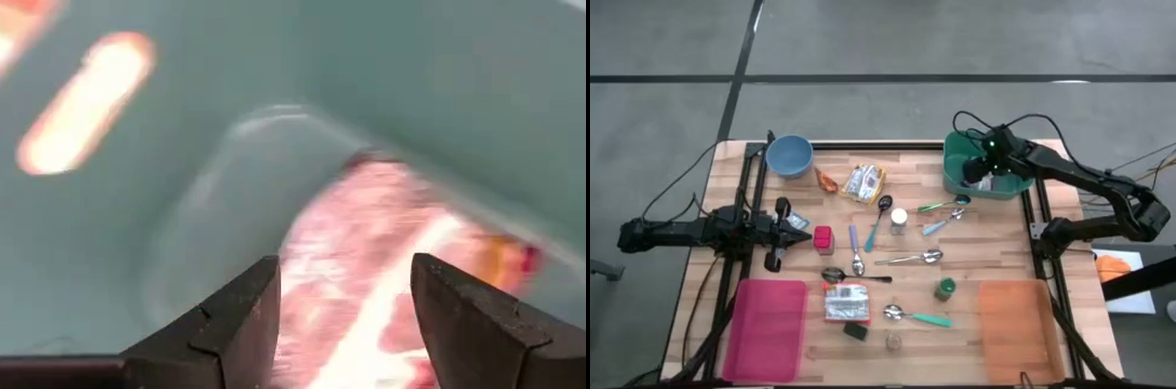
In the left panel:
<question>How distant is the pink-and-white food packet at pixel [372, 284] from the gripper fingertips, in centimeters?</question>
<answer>~9.9 centimeters</answer>
